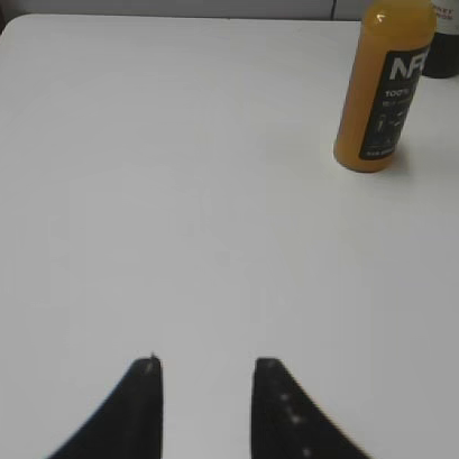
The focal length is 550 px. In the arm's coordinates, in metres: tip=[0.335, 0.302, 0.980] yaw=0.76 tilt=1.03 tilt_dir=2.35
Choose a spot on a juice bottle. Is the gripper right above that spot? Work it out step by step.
Juice bottle: pixel (385, 84)
Where the gripper would land: below the image
Error right in the image ≈ 0.139 m
Error up in the image ≈ 0.329 m
Image right, in the arm's axes = (cos(yaw), sin(yaw)) = (cos(0.76), sin(0.76)) = (0.725, 0.689)
Image up, in the arm's axes = (-sin(yaw), cos(yaw)) = (-0.689, 0.725)
Move = error right · image right + error up · image up = 0.139 · (0.725, 0.689) + 0.329 · (-0.689, 0.725) = (-0.126, 0.334) m
Goal = tip + move = (0.335, 0.302) + (-0.126, 0.334) = (0.209, 0.636) m
Distance to move = √((-0.126)² + 0.334²) = 0.357 m
Lined up (within 0.02 m)? 0.357 ≥ 0.02, so no
